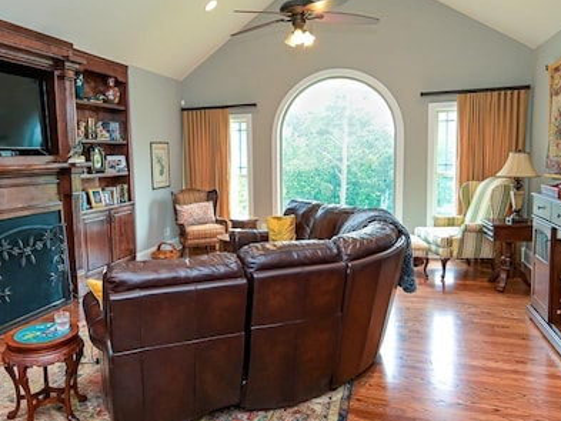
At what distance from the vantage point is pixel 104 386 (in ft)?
7.44

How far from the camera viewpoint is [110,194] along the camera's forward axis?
5136mm

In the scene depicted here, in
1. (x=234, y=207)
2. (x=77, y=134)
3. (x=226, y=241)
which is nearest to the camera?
(x=77, y=134)

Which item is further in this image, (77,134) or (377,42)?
(377,42)

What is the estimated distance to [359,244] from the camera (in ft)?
8.52

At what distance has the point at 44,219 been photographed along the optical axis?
12.8 ft

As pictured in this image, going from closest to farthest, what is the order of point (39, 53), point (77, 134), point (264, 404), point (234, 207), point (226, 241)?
1. point (264, 404)
2. point (39, 53)
3. point (77, 134)
4. point (226, 241)
5. point (234, 207)

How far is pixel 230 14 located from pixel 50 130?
9.62 feet

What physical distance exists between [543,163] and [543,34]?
4.57 ft

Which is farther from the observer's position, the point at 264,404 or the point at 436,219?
the point at 436,219

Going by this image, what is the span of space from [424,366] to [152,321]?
2.01m

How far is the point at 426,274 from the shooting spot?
206 inches

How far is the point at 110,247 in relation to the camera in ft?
16.7

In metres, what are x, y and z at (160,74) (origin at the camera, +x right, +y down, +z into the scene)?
(-1.77, -2.00, 5.96)

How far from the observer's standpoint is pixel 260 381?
246cm

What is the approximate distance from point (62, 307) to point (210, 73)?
400 centimetres

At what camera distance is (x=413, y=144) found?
19.5 ft

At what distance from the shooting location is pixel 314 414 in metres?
2.55

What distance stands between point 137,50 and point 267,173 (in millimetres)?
2580

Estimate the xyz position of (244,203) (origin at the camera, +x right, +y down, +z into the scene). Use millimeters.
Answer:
(-585, -127, 6672)

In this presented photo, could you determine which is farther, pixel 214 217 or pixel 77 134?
pixel 214 217

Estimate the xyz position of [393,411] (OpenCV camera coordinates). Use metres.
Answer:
(0.62, 1.14, 2.63)

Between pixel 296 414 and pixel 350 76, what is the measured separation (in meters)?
4.66
